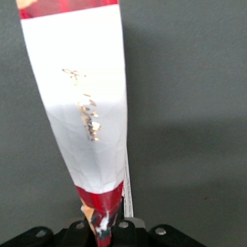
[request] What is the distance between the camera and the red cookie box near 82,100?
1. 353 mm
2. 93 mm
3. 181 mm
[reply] 2
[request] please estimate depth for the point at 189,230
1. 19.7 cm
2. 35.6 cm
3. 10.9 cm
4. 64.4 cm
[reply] 1
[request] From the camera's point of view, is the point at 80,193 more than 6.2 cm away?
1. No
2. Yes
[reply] 2
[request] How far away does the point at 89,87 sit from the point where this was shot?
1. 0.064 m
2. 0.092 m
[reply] 2
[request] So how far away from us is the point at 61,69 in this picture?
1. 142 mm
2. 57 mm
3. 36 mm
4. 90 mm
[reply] 4
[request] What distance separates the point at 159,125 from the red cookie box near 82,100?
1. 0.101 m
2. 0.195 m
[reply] 1
